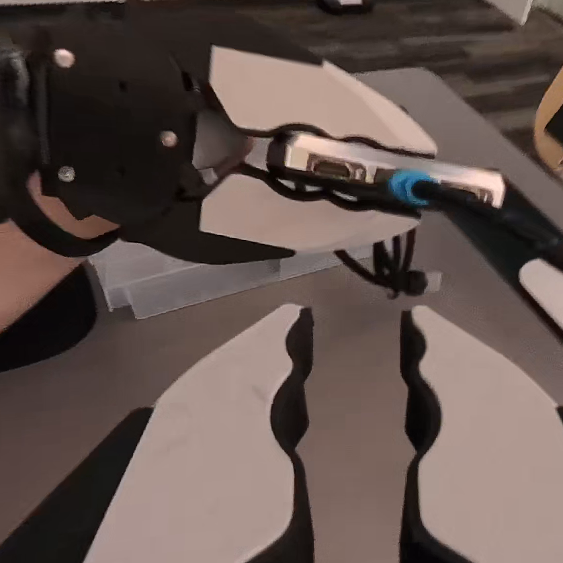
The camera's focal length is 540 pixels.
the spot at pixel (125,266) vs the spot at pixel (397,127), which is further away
spot at pixel (125,266)
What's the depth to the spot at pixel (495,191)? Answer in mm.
208
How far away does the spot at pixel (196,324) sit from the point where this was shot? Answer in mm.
492
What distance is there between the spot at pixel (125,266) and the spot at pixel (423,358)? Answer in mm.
386
